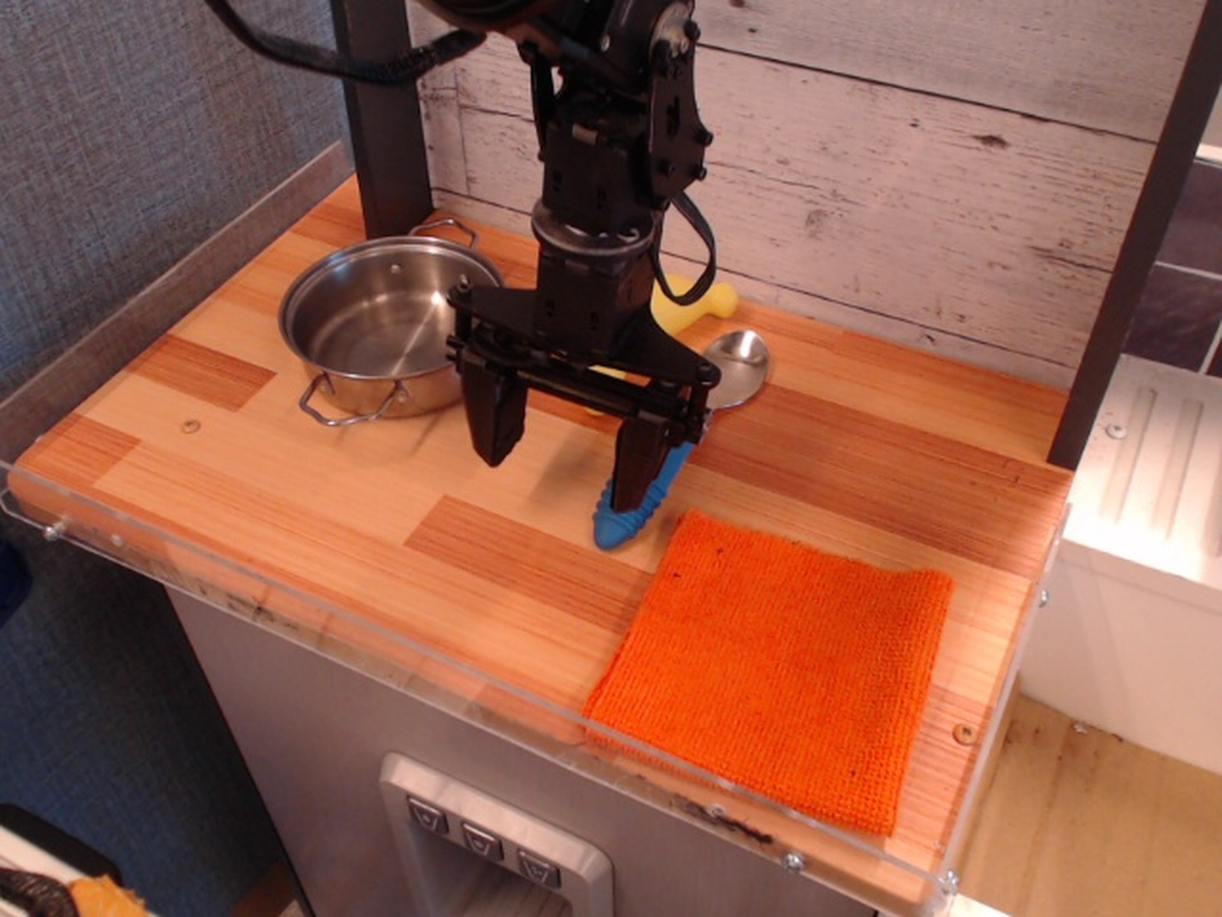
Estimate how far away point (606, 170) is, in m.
0.350
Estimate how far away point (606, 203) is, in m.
0.356
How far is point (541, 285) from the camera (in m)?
0.386
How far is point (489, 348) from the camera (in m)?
0.416
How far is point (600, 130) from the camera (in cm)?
34.7
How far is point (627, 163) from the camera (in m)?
0.348
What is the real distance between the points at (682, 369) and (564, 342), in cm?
4.1
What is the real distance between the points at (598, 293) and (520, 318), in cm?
4.0
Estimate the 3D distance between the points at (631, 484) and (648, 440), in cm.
2.3
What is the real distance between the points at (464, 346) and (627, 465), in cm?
7.2
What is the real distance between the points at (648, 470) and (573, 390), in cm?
3.9
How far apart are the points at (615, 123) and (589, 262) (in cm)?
4.5
